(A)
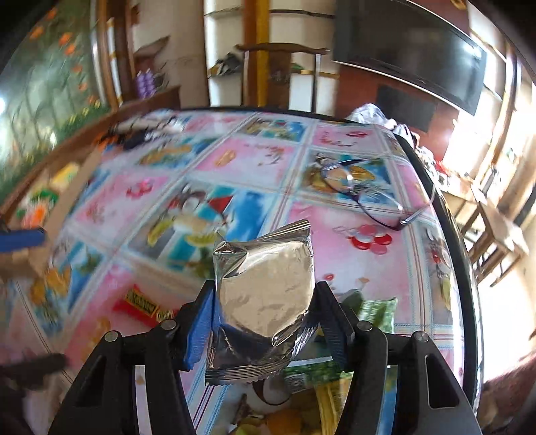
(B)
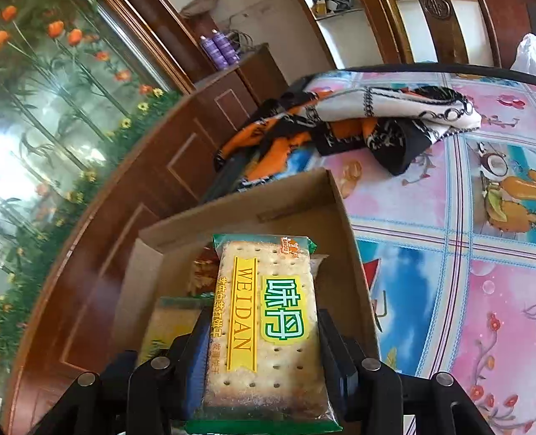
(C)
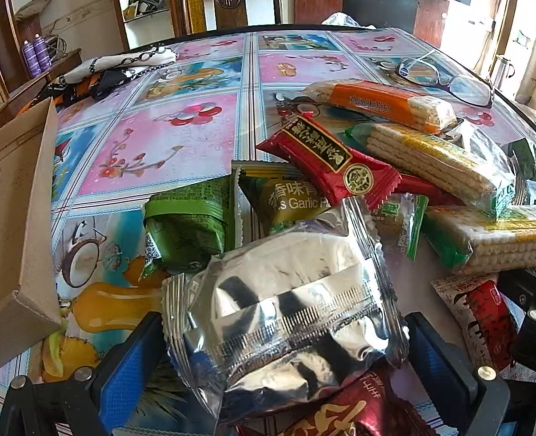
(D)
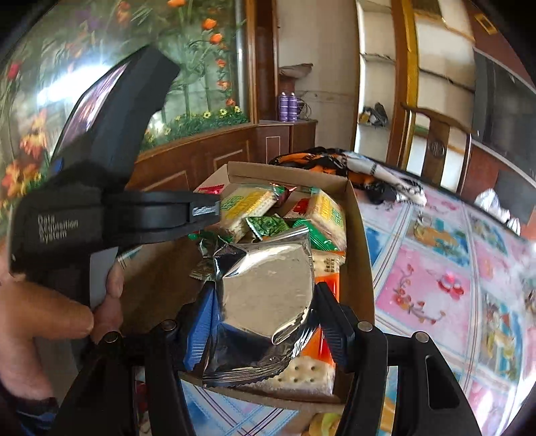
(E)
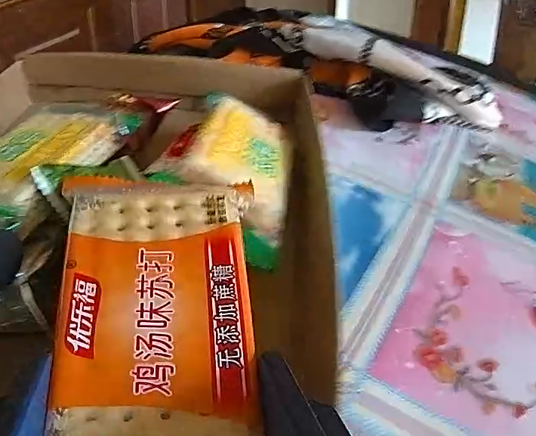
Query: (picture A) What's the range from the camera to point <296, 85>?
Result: 117.6 centimeters
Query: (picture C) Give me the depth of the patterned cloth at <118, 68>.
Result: 31.6 centimeters
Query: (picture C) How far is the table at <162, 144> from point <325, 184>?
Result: 15.0 centimeters
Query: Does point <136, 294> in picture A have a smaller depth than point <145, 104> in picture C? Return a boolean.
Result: True
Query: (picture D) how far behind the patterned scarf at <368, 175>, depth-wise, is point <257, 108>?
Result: 82.3 centimeters
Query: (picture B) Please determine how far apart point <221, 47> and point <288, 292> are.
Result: 134.3 centimeters
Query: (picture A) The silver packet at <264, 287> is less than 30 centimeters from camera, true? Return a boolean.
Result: True
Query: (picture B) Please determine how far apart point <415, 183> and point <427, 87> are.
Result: 14.5 centimeters
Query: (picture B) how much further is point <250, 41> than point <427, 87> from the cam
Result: 104.3 centimeters
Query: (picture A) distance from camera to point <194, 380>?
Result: 10.9 centimeters
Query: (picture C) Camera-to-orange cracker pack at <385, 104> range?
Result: 17.5 centimeters
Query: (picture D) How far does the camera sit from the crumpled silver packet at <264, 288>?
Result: 10.5 centimeters
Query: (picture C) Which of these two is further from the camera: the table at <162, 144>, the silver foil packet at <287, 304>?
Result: The table
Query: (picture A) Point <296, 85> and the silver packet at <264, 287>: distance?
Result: 151.8 centimeters
